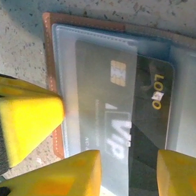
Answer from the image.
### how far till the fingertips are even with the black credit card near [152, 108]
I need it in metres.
0.016

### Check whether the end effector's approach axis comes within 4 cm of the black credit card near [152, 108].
yes

